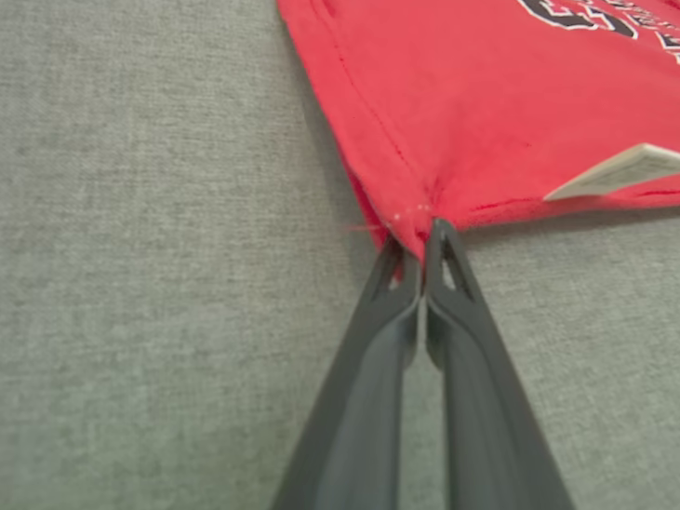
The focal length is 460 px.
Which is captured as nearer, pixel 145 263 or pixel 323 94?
pixel 145 263

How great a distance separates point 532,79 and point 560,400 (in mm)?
129

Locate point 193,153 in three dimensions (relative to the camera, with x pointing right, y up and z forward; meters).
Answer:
(-0.038, 0.028, 0.125)

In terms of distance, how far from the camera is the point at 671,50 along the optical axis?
22.9 cm

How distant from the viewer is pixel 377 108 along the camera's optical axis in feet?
0.455

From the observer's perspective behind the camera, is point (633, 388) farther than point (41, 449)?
Yes

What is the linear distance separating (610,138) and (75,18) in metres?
0.190

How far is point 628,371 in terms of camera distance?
121 mm

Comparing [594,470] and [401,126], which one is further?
[401,126]

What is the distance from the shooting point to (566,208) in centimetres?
13.7

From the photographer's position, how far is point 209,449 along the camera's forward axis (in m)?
0.094

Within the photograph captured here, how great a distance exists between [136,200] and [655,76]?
242 millimetres

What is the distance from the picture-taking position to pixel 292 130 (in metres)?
0.136

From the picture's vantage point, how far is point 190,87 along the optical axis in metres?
0.136

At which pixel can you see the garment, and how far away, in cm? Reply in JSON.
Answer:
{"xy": [558, 95], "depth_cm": 17.1}

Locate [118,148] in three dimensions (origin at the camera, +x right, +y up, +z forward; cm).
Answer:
(-5.5, 2.7, 12.0)

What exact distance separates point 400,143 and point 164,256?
0.068 m

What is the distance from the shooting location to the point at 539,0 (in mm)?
222
